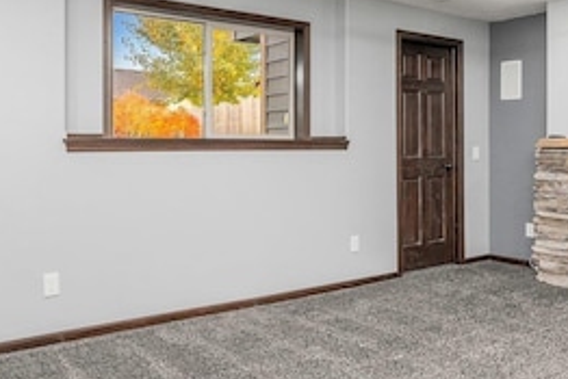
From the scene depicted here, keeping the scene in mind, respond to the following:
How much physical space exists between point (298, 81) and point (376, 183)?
3.62ft

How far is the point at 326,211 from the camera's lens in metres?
5.03

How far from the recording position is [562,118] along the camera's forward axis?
5.11m

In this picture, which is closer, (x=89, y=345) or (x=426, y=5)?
(x=89, y=345)

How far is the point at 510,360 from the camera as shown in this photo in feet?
11.0

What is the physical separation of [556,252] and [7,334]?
13.2ft

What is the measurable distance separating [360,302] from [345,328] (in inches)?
26.1

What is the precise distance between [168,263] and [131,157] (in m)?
0.75

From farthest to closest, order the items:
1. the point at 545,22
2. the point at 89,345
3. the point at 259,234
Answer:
the point at 545,22
the point at 259,234
the point at 89,345

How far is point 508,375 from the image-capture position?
313 centimetres

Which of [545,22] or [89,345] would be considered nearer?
[89,345]

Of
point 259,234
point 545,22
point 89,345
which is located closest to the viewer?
point 89,345

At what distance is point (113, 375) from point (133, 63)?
2.04 meters

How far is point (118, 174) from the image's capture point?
4.03 metres

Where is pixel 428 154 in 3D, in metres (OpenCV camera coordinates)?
(1.35, -0.34, 5.75)

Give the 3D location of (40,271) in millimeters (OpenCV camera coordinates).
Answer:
(-1393, 458, 3772)

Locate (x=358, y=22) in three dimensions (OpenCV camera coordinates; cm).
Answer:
(63, -140, 512)

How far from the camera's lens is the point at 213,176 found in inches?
174

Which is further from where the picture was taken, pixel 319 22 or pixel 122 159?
pixel 319 22

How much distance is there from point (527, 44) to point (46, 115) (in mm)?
4360

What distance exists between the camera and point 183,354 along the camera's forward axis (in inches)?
141

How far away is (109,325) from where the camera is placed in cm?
402

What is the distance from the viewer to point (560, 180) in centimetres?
500
